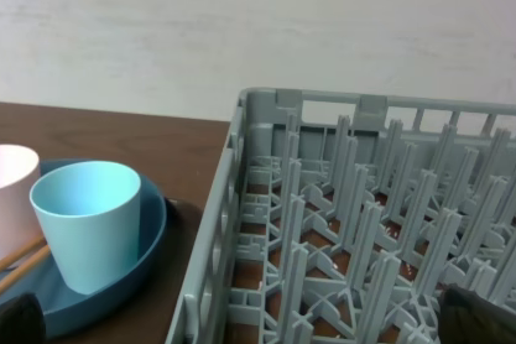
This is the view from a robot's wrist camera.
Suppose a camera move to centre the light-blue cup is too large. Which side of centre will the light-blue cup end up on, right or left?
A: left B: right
B
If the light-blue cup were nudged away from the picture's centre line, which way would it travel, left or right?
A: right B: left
B
